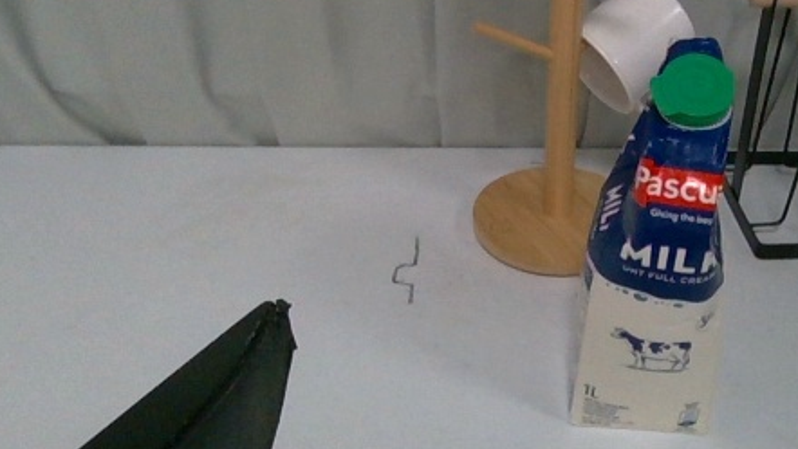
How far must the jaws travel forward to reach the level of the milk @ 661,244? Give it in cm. Around 16.4 centimetres
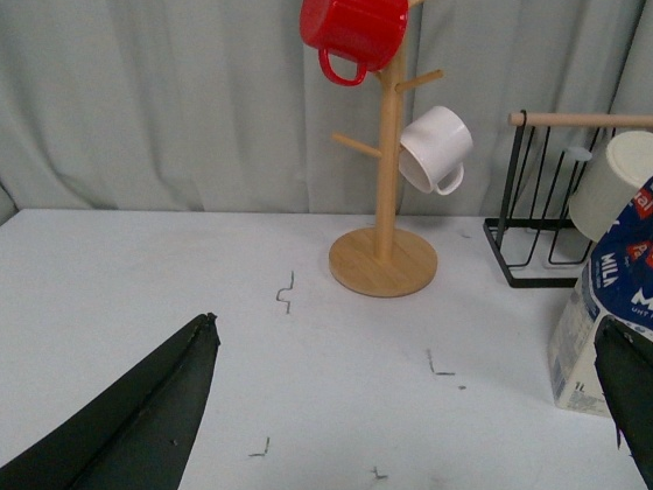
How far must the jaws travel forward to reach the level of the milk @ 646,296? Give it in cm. Around 15.1 centimetres
